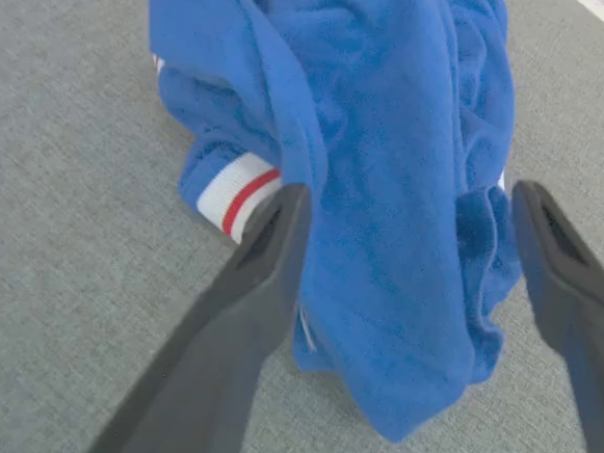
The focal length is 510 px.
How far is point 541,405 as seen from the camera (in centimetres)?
19.9

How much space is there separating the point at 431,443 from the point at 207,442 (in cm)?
14.5

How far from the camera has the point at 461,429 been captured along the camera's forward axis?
7.55 inches

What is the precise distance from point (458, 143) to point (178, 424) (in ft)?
0.372

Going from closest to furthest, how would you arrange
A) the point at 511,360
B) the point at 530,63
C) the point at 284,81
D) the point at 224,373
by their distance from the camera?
the point at 224,373 < the point at 284,81 < the point at 511,360 < the point at 530,63

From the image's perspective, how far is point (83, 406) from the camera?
0.179m

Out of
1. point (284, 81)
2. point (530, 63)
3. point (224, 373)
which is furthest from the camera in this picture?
point (530, 63)

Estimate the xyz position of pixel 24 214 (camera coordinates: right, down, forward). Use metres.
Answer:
(-0.099, -0.005, 0.201)

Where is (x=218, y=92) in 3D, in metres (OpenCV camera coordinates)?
(-0.029, -0.048, 0.183)

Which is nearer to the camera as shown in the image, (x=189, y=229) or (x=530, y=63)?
(x=189, y=229)

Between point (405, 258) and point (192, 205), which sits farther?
point (192, 205)

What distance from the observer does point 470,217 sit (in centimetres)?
14.8

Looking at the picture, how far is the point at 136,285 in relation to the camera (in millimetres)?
195

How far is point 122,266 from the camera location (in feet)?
0.646

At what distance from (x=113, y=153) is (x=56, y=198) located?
0.088 ft

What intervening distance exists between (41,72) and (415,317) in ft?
0.620

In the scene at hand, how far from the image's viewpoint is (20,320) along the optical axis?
18.7cm

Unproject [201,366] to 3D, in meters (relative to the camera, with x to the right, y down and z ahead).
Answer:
(-0.013, 0.018, 0.074)

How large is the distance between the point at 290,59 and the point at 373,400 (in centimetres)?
10.3

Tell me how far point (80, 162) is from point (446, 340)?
0.155 meters

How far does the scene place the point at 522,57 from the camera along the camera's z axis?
28.6 centimetres

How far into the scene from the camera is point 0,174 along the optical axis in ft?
0.679

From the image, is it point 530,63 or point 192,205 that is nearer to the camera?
point 192,205
